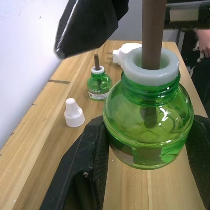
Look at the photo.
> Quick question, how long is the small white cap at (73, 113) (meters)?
0.044
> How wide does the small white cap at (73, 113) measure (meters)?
0.026
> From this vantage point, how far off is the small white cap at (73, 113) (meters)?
0.252
